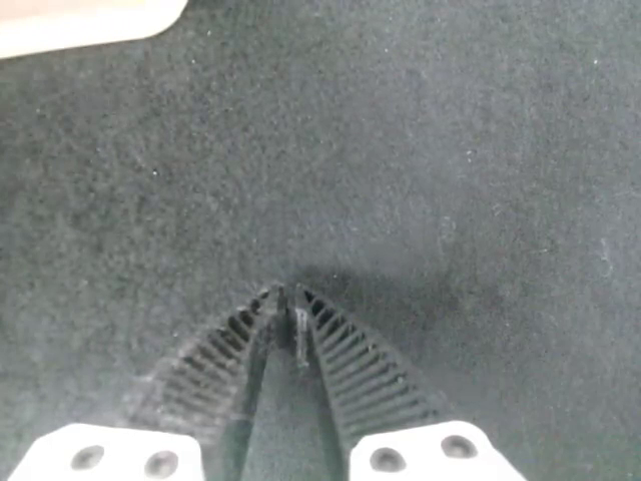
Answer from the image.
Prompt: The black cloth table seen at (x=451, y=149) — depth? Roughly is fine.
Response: 139 mm

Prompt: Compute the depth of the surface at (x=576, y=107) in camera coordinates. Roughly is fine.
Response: 143 mm

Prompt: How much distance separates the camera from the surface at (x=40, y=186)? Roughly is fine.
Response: 127 mm

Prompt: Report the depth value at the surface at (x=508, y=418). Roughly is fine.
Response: 134 mm

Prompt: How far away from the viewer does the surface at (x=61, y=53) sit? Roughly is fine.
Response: 126 mm

